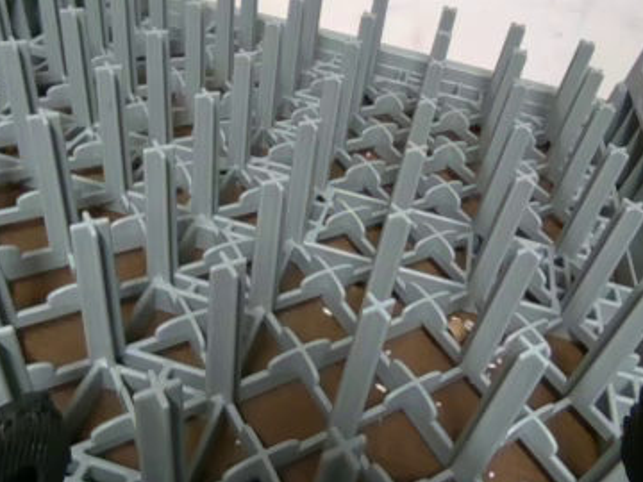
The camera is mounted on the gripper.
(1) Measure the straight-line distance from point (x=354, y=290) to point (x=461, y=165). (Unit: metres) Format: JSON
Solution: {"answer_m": 0.154}
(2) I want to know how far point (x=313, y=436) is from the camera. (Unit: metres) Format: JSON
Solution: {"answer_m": 0.252}
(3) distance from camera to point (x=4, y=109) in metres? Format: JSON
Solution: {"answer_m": 0.389}
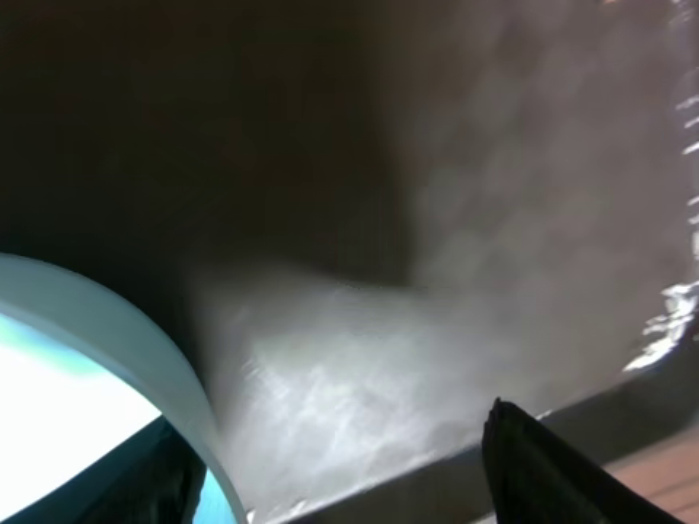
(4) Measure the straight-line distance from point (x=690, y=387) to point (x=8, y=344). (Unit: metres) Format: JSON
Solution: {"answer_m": 0.179}
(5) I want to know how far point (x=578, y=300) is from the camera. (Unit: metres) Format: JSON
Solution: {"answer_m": 0.130}
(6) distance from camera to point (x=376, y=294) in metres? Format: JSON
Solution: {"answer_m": 0.118}
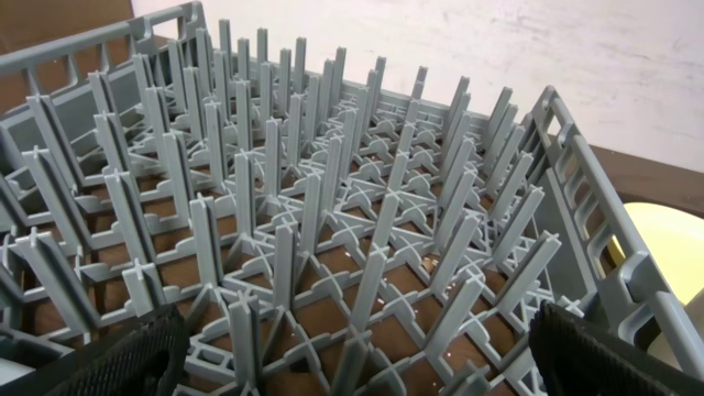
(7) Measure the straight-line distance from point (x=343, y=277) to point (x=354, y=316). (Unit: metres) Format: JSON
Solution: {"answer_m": 0.039}
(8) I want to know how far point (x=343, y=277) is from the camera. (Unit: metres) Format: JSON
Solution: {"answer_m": 0.274}
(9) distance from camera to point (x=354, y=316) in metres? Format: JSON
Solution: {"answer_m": 0.241}
